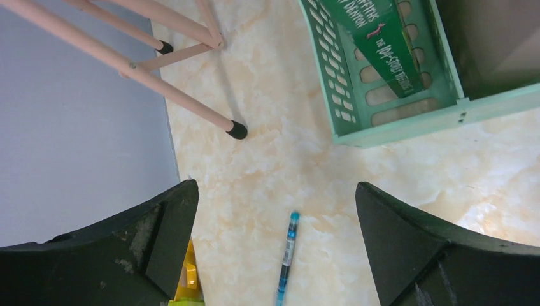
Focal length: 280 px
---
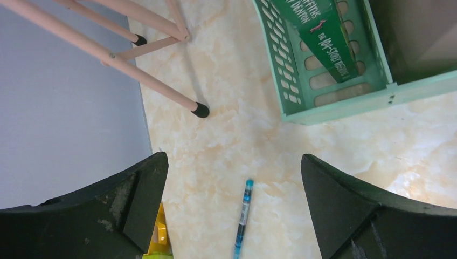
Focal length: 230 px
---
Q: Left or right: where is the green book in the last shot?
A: Right
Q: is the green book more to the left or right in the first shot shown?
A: Right
